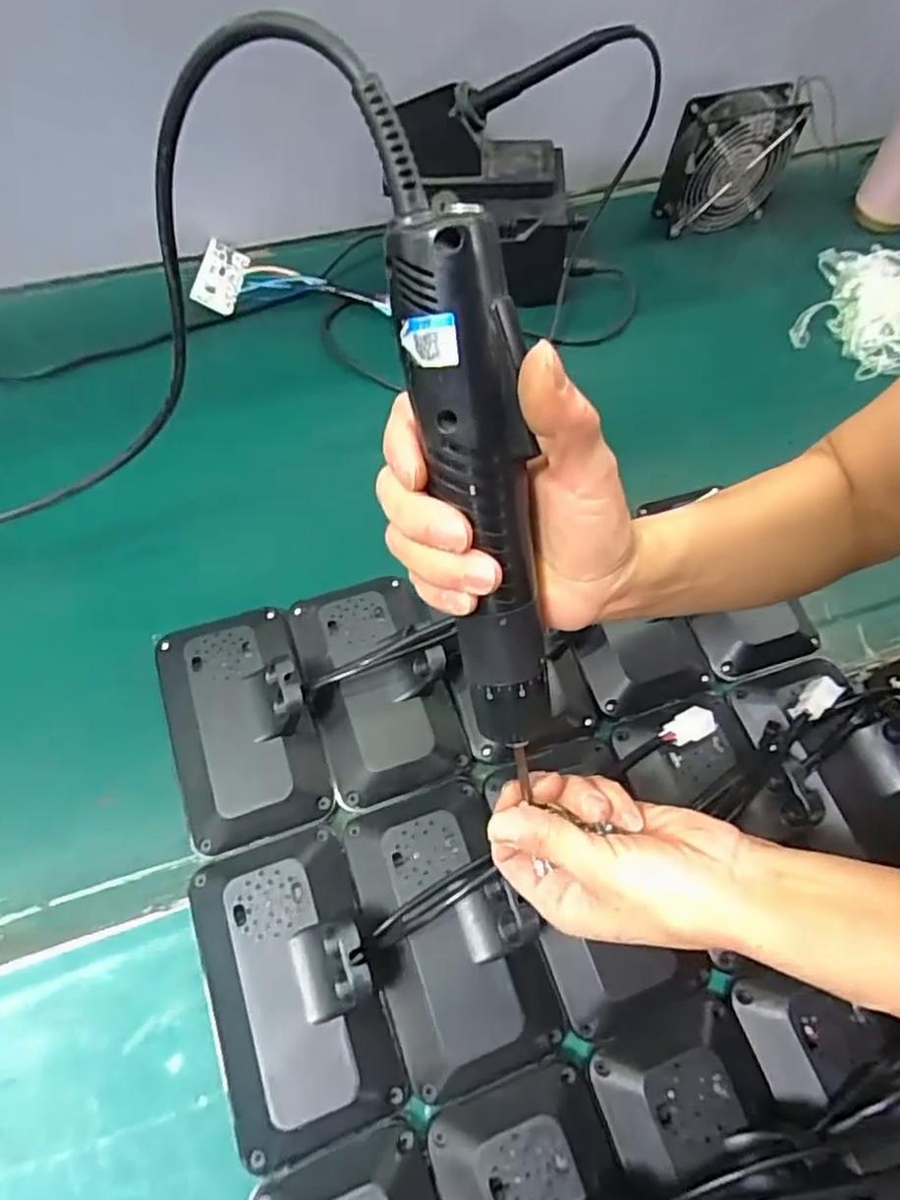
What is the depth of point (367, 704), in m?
0.445
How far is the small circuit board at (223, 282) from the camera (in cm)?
65.0
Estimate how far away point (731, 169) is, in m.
0.664
